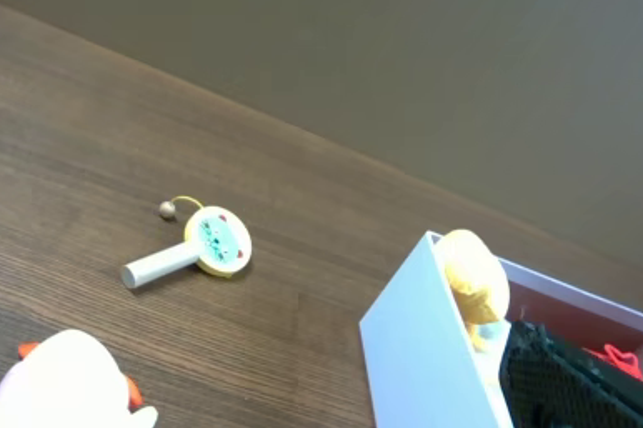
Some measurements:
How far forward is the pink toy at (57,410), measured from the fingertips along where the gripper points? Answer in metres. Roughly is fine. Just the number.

0.07

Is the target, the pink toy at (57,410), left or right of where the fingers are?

left

